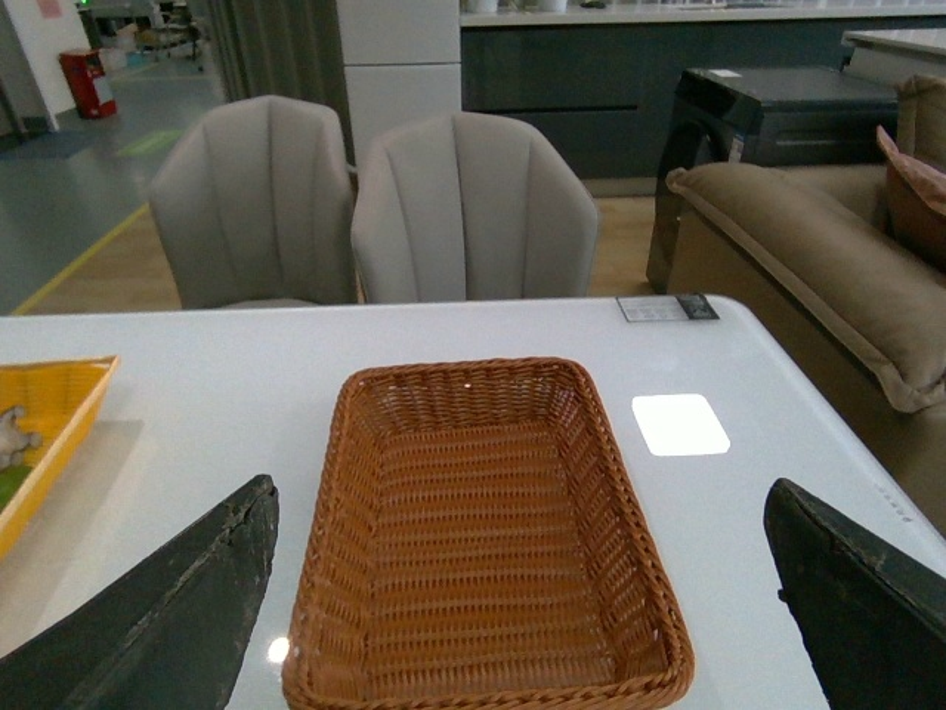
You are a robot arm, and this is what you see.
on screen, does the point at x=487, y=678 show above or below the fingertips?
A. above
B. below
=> B
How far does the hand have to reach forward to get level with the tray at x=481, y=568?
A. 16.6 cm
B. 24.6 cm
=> B
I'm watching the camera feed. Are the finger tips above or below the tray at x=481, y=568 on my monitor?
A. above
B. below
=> A
